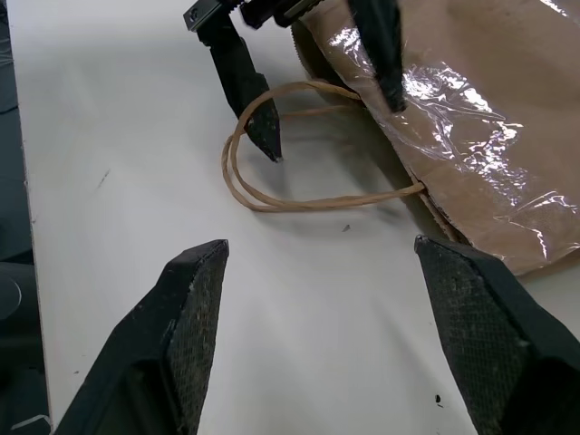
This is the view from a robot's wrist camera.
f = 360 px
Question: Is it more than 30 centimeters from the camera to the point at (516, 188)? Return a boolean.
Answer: False

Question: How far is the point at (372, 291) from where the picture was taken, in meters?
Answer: About 0.175 meters from the camera.

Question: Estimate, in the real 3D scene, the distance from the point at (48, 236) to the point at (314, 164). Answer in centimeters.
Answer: 15.0 centimeters or so.

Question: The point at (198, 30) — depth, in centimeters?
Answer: The point at (198, 30) sits about 18.2 centimeters away.

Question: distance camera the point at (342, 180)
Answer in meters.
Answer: I'd say 0.212 meters.

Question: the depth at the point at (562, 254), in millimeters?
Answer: 157 millimeters or so.

